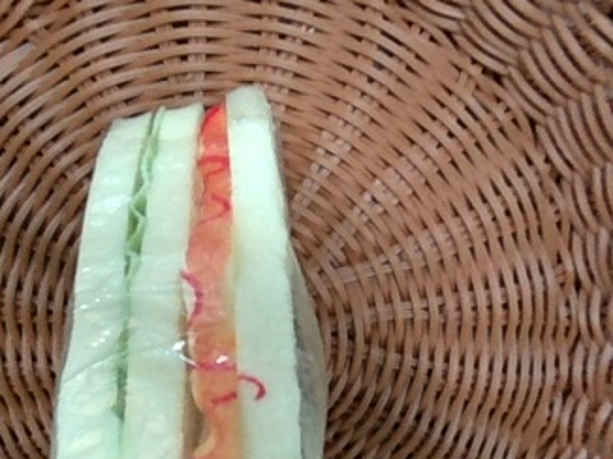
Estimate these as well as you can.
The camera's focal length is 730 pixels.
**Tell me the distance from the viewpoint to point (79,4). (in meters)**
approx. 0.216 m

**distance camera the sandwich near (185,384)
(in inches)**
approx. 5.8 in

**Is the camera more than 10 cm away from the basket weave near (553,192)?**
yes

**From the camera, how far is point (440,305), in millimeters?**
approx. 225 mm

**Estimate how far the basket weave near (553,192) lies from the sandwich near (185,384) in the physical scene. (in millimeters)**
approx. 135 mm

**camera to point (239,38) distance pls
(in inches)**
approx. 8.6 in

